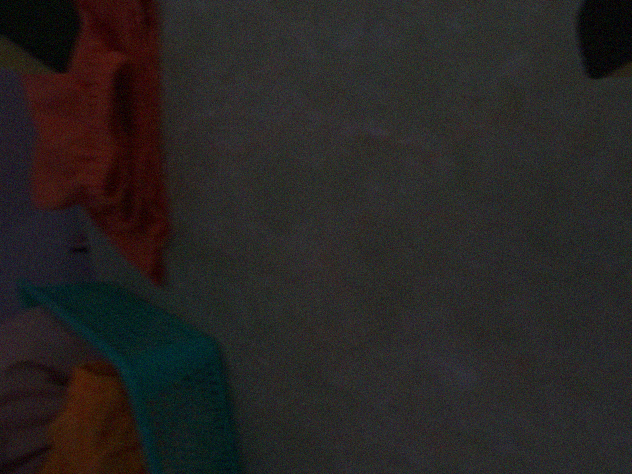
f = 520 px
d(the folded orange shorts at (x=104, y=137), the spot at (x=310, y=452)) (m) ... 0.332
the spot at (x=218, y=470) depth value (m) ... 0.537
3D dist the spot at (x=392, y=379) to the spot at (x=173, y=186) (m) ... 0.288
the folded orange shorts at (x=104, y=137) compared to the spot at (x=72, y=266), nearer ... folded orange shorts at (x=104, y=137)
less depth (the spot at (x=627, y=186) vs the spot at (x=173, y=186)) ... spot at (x=627, y=186)
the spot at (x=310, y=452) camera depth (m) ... 0.453
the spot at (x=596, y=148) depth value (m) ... 0.211
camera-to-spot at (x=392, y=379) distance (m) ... 0.346
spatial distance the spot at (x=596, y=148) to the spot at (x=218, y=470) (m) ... 0.480
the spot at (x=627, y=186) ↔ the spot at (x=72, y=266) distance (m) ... 0.801
